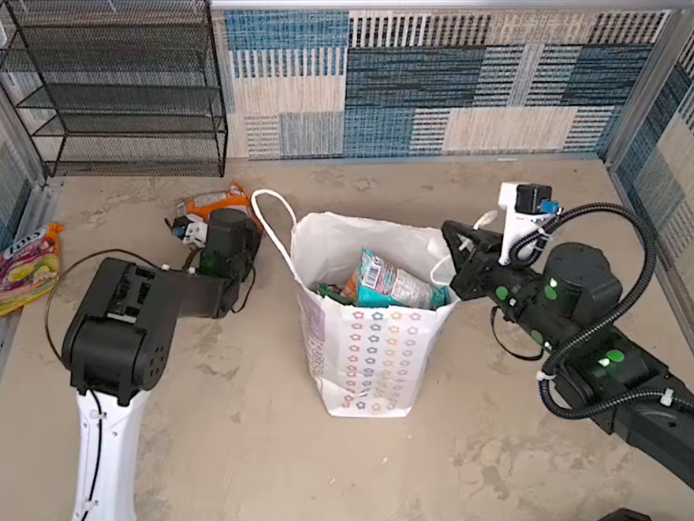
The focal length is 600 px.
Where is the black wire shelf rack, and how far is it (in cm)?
(102, 87), 113.2 cm
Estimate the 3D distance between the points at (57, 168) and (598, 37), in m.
1.028
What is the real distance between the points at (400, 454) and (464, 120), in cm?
68.0
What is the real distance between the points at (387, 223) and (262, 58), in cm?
46.1
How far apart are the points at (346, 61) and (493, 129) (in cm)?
35.5
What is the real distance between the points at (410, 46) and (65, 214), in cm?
72.5
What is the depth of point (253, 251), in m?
1.009
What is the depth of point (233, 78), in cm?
113.0
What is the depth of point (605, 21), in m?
1.060
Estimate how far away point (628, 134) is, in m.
1.233
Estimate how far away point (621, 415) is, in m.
0.557
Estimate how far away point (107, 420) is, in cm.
60.5
